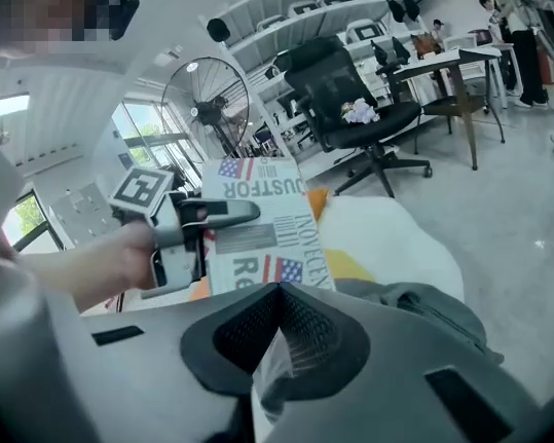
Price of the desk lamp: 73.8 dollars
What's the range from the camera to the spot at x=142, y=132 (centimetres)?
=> 364.6cm
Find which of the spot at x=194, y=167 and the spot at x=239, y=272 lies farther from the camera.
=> the spot at x=194, y=167
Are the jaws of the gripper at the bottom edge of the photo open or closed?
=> Closed or nearly closed
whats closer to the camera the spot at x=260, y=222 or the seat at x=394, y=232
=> the spot at x=260, y=222
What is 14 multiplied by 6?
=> 14 multiplied by 6 is 84.
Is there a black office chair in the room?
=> Yes, there is a black office chair in the room.
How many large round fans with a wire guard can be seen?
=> One
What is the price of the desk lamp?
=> The desk lamp costs 73.8 dollars.
